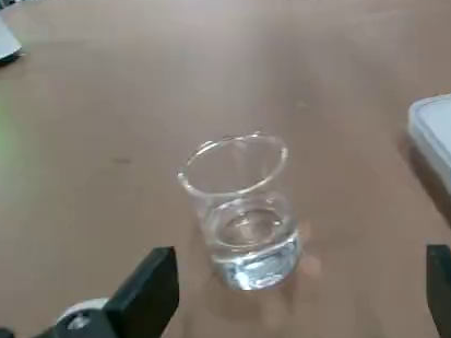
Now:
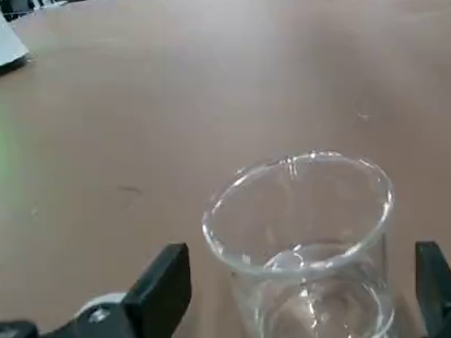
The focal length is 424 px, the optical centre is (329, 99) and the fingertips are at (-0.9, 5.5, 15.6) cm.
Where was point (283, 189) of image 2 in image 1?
[233, 156]
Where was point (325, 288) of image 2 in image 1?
[257, 220]
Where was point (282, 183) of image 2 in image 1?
[233, 153]
